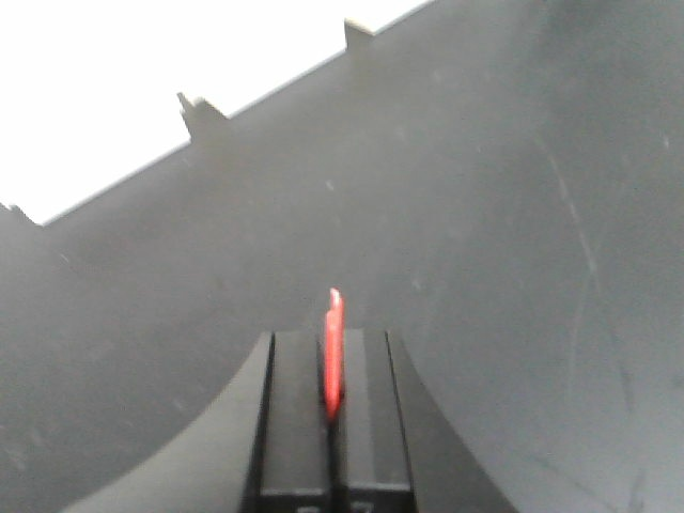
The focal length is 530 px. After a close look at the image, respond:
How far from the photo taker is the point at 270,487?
0.072 metres

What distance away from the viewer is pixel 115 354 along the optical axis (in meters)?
0.295

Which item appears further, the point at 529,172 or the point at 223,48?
the point at 223,48

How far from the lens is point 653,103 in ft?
1.111

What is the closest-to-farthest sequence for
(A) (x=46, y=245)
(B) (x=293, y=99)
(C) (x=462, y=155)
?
(C) (x=462, y=155) → (A) (x=46, y=245) → (B) (x=293, y=99)

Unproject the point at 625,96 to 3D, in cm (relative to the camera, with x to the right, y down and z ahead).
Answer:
(19.5, -9.1, 34.9)

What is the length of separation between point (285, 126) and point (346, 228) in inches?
5.26

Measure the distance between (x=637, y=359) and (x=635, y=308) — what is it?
0.089 ft

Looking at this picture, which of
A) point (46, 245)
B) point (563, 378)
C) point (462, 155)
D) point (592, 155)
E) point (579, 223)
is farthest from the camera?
point (46, 245)

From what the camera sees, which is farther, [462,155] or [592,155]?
[462,155]

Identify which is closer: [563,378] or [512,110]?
[563,378]

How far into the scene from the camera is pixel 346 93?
0.433m

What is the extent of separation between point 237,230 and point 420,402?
269 mm

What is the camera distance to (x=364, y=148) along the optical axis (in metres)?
0.376

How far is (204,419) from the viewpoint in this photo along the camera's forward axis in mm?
82

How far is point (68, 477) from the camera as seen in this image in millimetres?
249

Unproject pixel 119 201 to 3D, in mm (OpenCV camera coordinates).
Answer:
(-157, -25, 397)

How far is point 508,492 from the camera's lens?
204 millimetres

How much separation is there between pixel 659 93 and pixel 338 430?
14.12 inches

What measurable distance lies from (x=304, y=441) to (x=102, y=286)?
11.45 inches

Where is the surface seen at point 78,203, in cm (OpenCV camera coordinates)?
(-18.5, -2.3, 39.2)

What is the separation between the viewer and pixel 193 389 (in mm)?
267

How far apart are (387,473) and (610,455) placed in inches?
6.81
